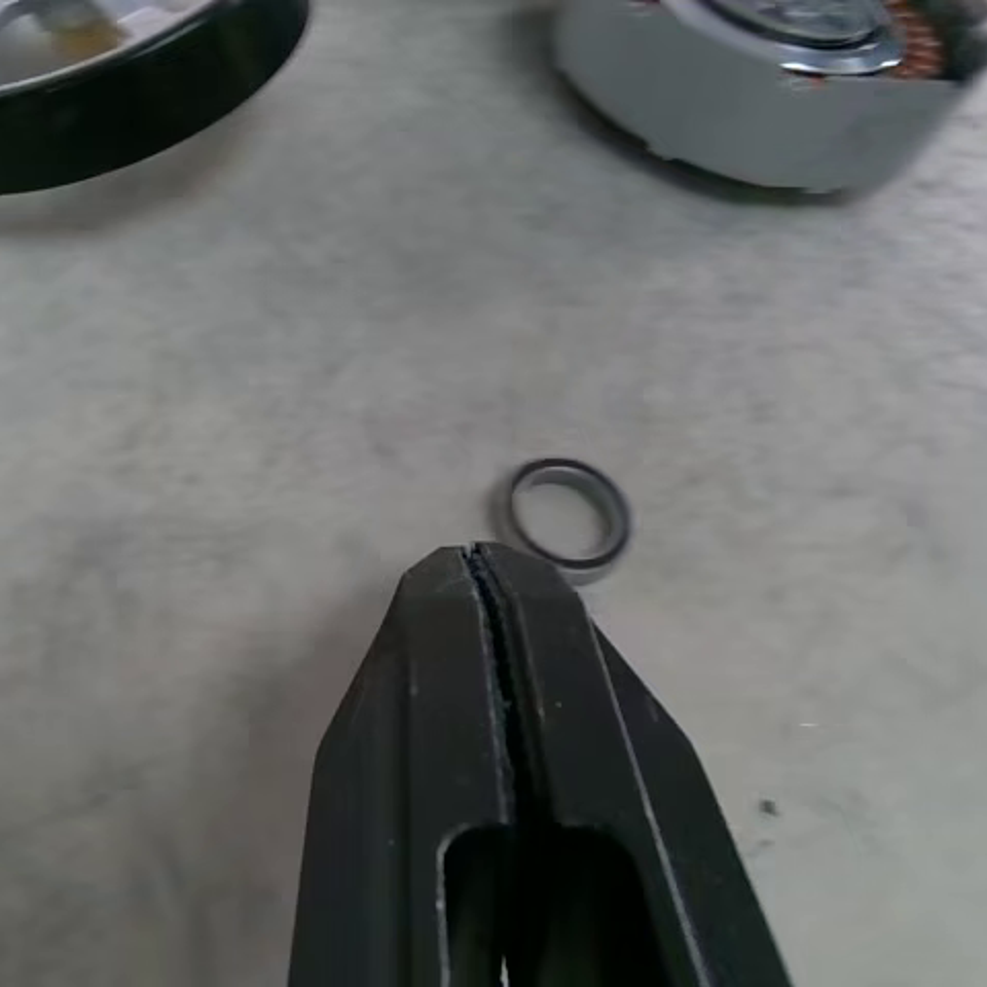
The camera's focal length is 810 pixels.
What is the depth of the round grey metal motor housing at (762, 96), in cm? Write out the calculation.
Real span ≈ 7.2 cm
Edges: (582, 96), (961, 96)
Apparent span = 961 − 582 = 379 px
Distance from the camera = focal length × real span / apparent span = 810 × 7.2 / 379 = 15.4 cm
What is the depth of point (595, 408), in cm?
13.2
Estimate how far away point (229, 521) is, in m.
0.112
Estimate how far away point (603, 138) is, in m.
0.175
